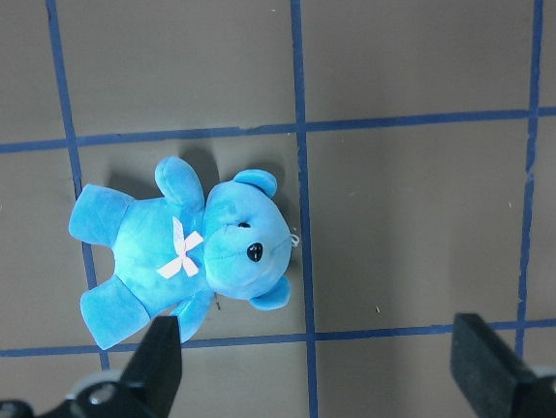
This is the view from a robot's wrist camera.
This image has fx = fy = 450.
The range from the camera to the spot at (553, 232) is 48.1cm.
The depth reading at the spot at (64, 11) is 45.1cm.
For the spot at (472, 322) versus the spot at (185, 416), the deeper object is the spot at (185, 416).
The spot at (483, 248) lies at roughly 48.3cm from the camera.
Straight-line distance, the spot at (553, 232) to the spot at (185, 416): 45.6cm.
